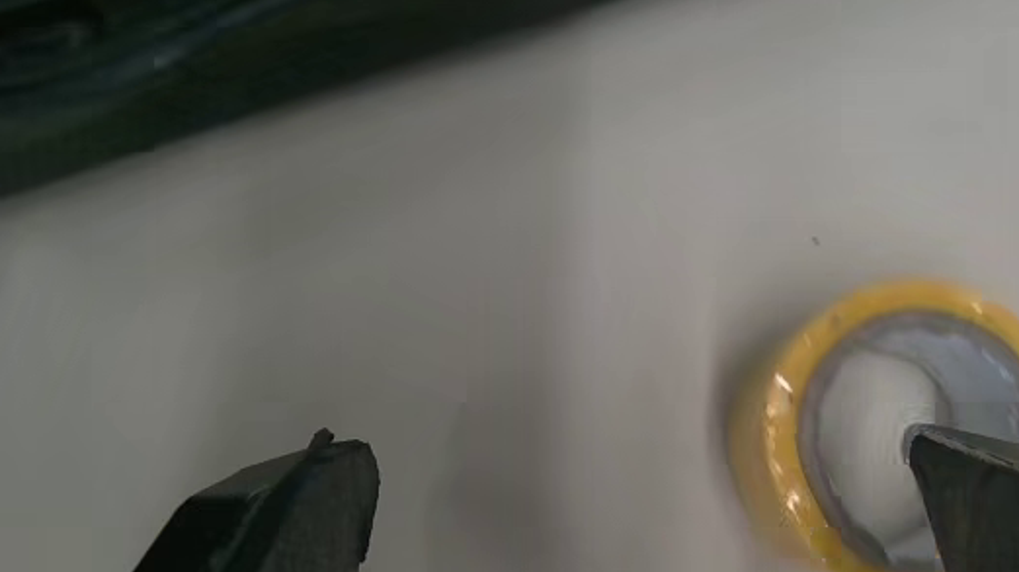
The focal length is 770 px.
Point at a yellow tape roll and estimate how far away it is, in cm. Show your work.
Position in the image: (779, 442)
Opposite edges: (798, 557), (996, 305)
Span in pixels = sqrt((996 - 798)**2 + (557 - 305)**2) = 320 px
Physical span ~ 5.1 cm
Depth = focal length * physical span / span in pixels = 770 * 5.1 / 320 = 12.3 cm
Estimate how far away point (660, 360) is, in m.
0.130
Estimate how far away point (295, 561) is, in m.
0.071
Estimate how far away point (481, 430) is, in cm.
12.4
